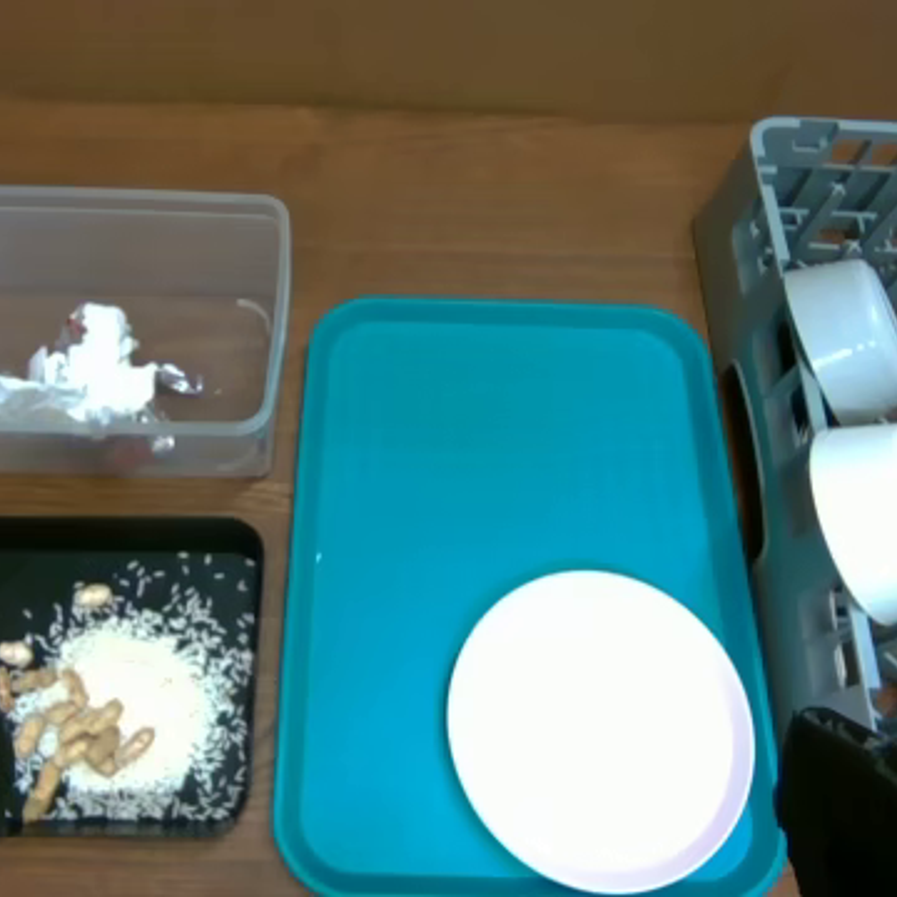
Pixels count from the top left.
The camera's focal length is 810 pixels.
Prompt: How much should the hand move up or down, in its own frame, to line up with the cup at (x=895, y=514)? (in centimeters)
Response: 14.3 down

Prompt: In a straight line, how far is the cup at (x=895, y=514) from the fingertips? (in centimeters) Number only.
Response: 41.9

